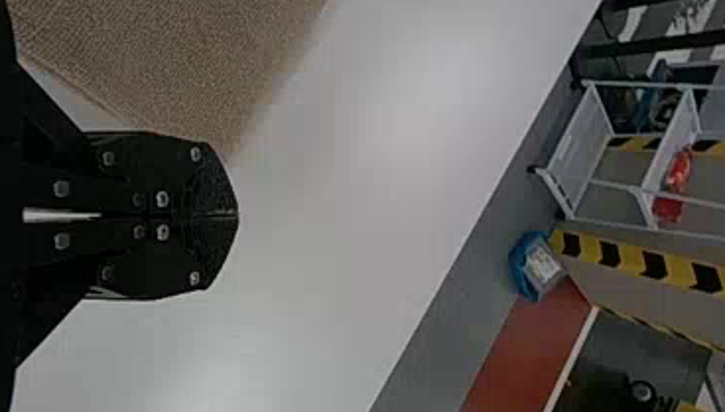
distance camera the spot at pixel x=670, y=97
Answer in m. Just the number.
2.208
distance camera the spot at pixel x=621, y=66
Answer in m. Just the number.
2.291
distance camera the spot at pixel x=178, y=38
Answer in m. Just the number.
0.269
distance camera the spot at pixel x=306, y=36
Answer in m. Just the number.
0.345
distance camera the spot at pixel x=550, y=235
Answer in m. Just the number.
2.206
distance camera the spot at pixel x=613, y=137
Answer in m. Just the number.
2.218
